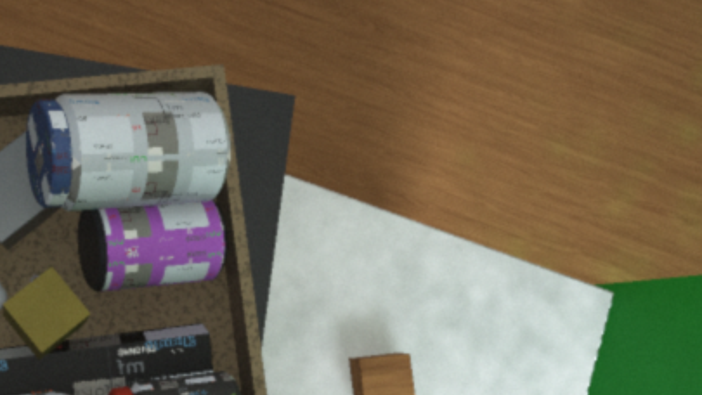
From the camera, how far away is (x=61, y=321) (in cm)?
71.2

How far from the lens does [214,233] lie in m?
0.78

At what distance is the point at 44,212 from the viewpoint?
0.77m

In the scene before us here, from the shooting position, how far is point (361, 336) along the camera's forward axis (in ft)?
2.90

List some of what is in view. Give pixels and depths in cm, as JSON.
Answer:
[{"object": "box", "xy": [6, 194], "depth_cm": 74.2}]

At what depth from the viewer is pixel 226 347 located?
0.84 m
